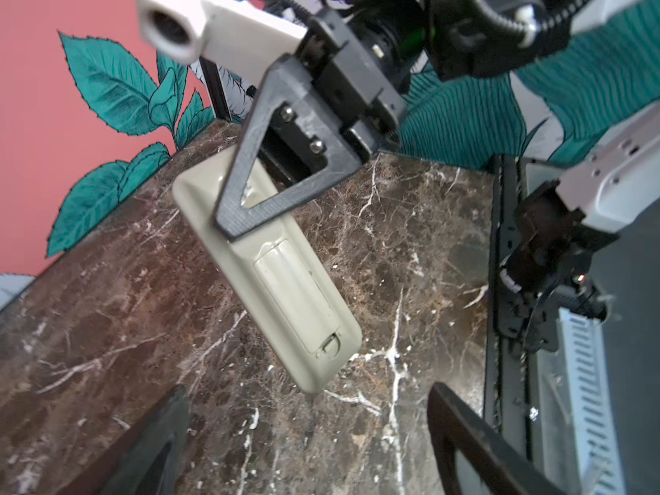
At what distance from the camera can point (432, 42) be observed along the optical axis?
18.1cm

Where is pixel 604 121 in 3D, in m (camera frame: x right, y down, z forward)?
(0.506, -0.219, 0.556)

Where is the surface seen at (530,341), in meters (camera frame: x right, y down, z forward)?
(0.254, 0.112, 0.384)

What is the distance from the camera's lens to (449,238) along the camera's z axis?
503 mm

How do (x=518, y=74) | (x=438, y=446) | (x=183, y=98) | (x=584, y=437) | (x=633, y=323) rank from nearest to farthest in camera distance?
(x=438, y=446) < (x=584, y=437) < (x=633, y=323) < (x=518, y=74) < (x=183, y=98)

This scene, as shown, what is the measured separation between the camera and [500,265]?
457 millimetres

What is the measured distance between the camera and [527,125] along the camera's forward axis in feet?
1.960

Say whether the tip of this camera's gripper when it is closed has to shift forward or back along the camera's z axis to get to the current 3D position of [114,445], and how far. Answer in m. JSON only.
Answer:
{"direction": "back", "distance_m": 0.030}

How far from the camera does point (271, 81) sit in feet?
0.428

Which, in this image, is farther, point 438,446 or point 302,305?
point 302,305

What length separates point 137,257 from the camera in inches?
18.76

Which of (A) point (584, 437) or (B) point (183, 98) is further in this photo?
(B) point (183, 98)

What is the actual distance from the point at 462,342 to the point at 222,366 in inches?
12.93

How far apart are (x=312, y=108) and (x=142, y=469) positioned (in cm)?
14.4

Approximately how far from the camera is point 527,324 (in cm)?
39.5

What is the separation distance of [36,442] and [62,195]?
15.34 inches

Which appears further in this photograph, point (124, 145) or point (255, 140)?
point (124, 145)

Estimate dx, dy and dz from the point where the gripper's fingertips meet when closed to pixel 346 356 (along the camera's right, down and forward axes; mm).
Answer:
(18, 10, 67)

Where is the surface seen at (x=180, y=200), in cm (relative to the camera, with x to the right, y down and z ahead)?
(-7.3, -2.2, 13.0)

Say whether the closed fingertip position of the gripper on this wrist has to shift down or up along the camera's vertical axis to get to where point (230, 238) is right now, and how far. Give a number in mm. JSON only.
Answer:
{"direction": "up", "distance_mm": 52}

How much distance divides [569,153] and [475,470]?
73.5 centimetres

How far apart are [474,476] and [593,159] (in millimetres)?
362

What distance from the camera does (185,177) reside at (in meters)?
0.130

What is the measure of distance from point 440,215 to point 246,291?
0.470 metres

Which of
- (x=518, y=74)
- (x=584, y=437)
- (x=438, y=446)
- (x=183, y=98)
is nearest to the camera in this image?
(x=438, y=446)

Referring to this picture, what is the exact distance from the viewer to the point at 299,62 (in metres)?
0.139

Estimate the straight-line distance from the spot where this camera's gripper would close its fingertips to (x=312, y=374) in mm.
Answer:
59
